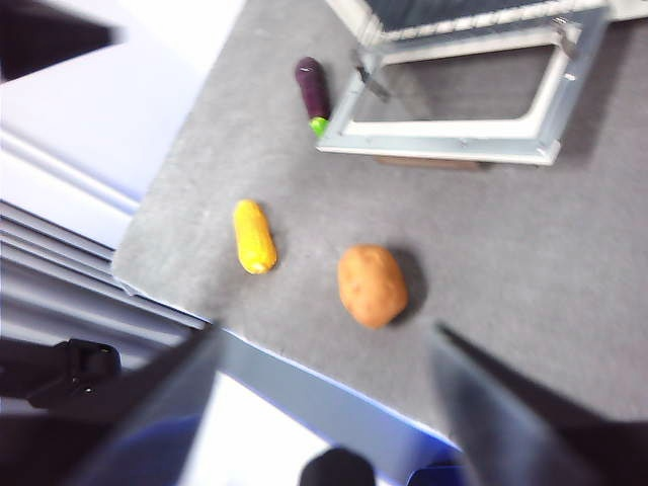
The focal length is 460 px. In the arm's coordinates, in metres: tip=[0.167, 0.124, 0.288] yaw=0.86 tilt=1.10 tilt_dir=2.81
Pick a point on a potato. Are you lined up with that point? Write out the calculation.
Potato: at (370, 277)
Going straight down, the gripper lands at: (568, 479)
Offset right in the image ≈ -0.117 m
Offset up in the image ≈ 0.170 m
Image right, in the arm's axes = (cos(yaw), sin(yaw)) = (cos(0.86), sin(0.86)) = (0.652, 0.758)
Image up, in the arm's axes = (-sin(yaw), cos(yaw)) = (-0.758, 0.652)
Move = offset right × image right + offset up × image up = -0.117 × (0.652, 0.758) + 0.170 × (-0.758, 0.652) = (-0.205, 0.022) m
Target = tip + move = (0.167, 0.124) + (-0.205, 0.022) = (-0.038, 0.146) m
Distance to move = √((-0.205)² + 0.022²) = 0.206 m
Lined up (within 0.02 m)? 0.206 ≥ 0.02, so no
